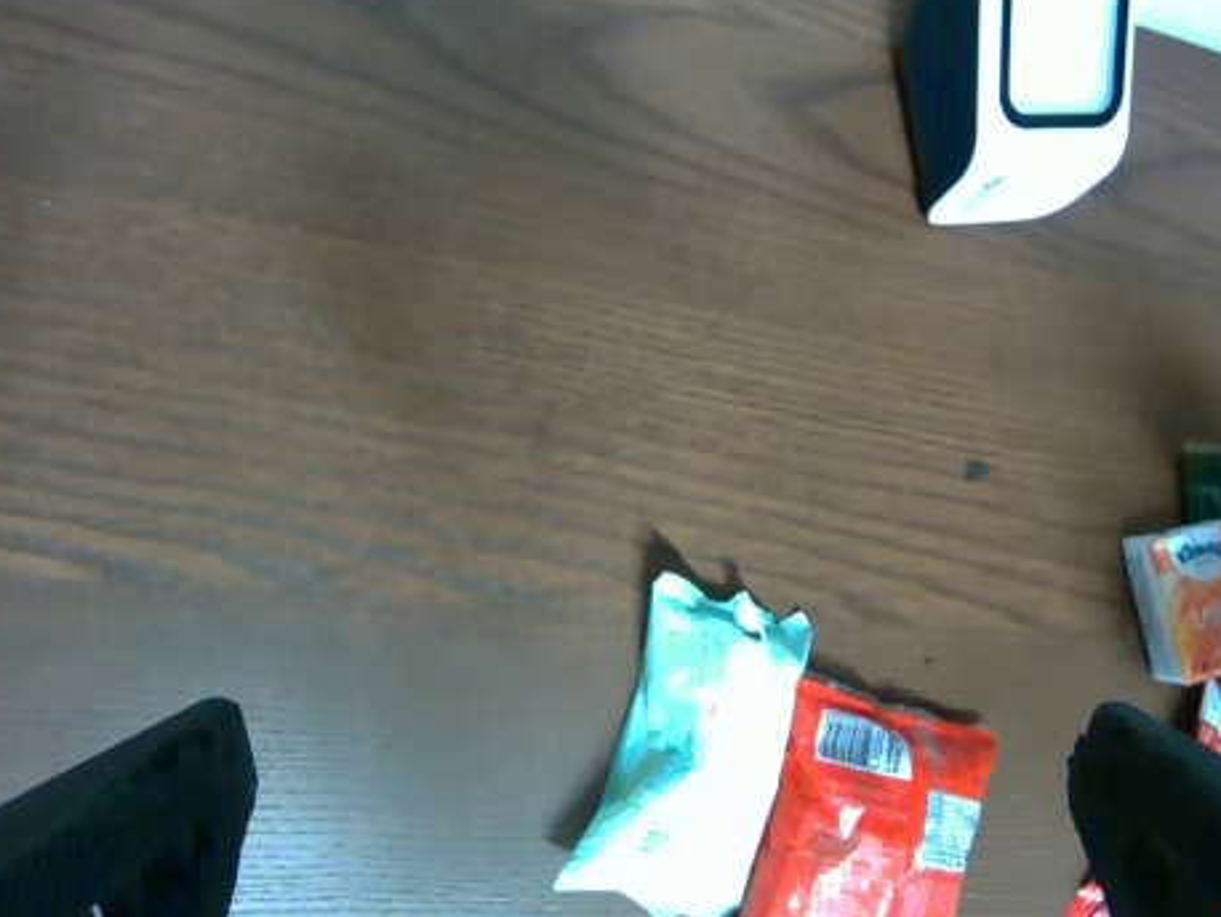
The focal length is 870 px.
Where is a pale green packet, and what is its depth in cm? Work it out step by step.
Location: (667, 843)
Endpoints: (624, 732), (776, 783)
Size in pixels = sqrt((776 - 624)^2 + (783 - 732)^2) = 160 px
True size: about 6.7 cm
Distance = focal length * true size / size in pixels = 870 * 6.7 / 160 = 36.4 cm
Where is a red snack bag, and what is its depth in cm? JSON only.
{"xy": [889, 766], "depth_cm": 36.5}
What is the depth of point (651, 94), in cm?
40.3
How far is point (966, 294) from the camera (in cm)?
44.5
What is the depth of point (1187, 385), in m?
0.484
